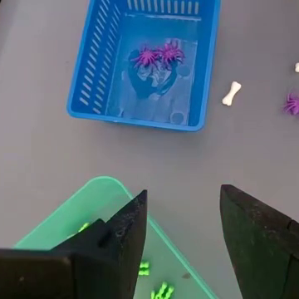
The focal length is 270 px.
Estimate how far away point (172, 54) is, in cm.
27.3
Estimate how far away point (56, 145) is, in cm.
27.6
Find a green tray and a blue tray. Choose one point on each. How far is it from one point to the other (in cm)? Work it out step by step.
Green tray: at (92, 207), depth ≈ 25.4 cm
Blue tray: at (92, 79), depth ≈ 24.6 cm
Difference in the image plane ≈ 11.9 cm
Depth difference = 25.4 - 24.6 = 0.8 cm
Total distance = sqrt(difference in the image plane^2 + depth difference^2) = sqrt(11.9^2 + 0.8^2) = 11.9 cm
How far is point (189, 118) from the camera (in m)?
0.262
